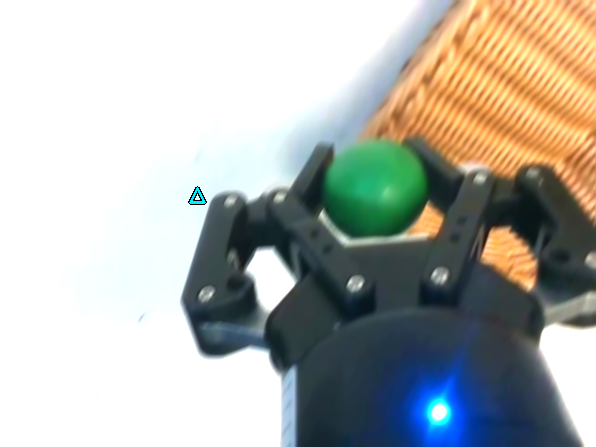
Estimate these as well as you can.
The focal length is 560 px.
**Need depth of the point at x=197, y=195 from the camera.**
approx. 15.9 in

